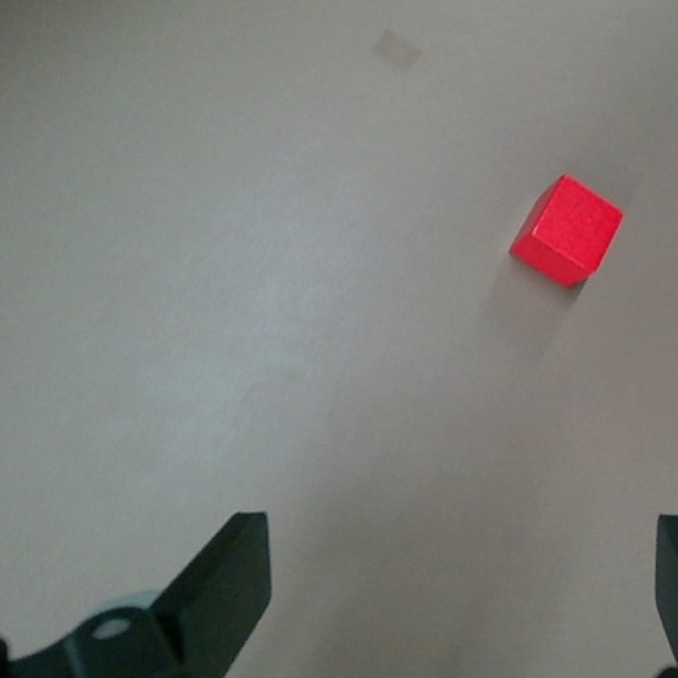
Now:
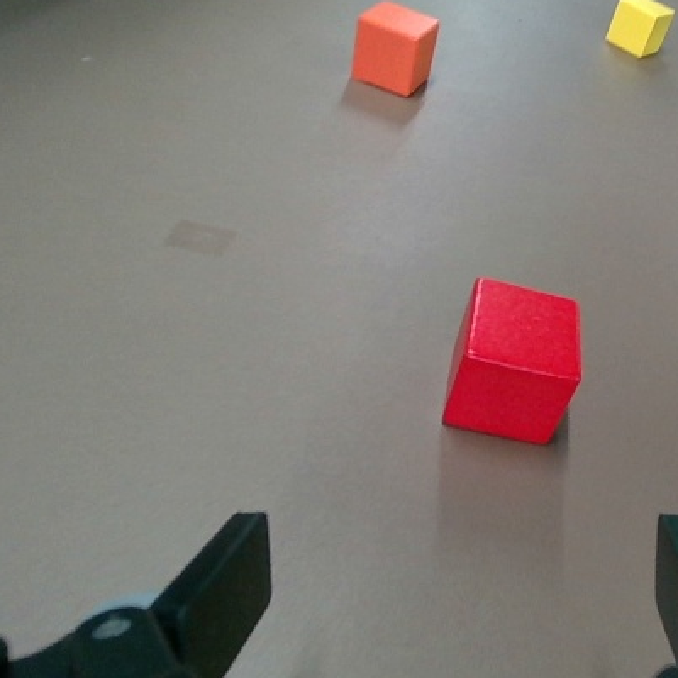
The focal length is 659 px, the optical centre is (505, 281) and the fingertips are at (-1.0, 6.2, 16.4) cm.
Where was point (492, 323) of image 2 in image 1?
[557, 214]
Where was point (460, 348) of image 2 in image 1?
[532, 219]
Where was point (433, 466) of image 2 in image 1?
[491, 276]
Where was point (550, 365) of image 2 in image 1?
[580, 257]
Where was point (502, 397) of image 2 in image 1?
[547, 258]
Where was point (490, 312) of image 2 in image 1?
[560, 205]
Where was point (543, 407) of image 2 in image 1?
[569, 273]
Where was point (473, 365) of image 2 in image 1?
[533, 239]
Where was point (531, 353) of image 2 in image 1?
[571, 245]
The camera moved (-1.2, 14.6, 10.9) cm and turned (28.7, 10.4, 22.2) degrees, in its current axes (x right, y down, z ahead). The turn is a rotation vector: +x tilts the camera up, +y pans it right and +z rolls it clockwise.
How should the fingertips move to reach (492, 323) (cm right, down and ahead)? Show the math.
In image 1: (557, 214)
Lens distortion: small
Corrected for the turn = (557, 214) rotated by (-28.7, -10.4, -22.2) degrees = (474, 560)
Disparity in y = 560 - 323 = 237 px
Pixels from centre = 560 - 281 = 279 px
Depth = (focal length * move down - pixels from centre * move ahead) / disparity = (659 * 14.6 - 279 * 10.9) / 237 = (9621.4 - 3041.1) / 237 = 6580.3 / 237 = 27.8 cm
Right of the camera = (x - centre x) * depth / focal length = (492 - 505) * 27.8 / 659 = -0.5 cm
Down from the camera = (y - centre y) * depth / focal length = (323 - 281) * 27.8 / 659 = 1.8 cm
Offset = (right, down, depth) - fingertips = (-0.5, 1.8, 27.8) - (-1.0, 6.2, 16.4) = (0.5, -4.4, 11.4) cm
Between the fingers? no
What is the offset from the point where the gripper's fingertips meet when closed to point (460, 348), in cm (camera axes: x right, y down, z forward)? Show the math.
In image 1: (532, 219)
Lens distortion: small
Corrected for the turn = (532, 219) rotated by (-28.7, -10.4, -22.2) degrees = (450, 577)
Disparity in y = 577 - 348 = 229 px
Pixels from centre = 577 - 281 = 296 px
Depth = (focal length * move down - pixels from centre * move ahead) / disparity = (659 * 14.6 - 296 * 10.9) / 229 = (9621.4 - 3226.4) / 229 = 6395 / 229 = 27.9 cm
Right of the camera = (x - centre x) * depth / focal length = (460 - 505) * 27.9 / 659 = -1.9 cm
Down from the camera = (y - centre y) * depth / focal length = (348 - 281) * 27.9 / 659 = 2.8 cm
Offset = (right, down, depth) - fingertips = (-1.9, 2.8, 27.9) - (-1.0, 6.2, 16.4) = (-0.9, -3.4, 11.5) cm
Between the fingers? no
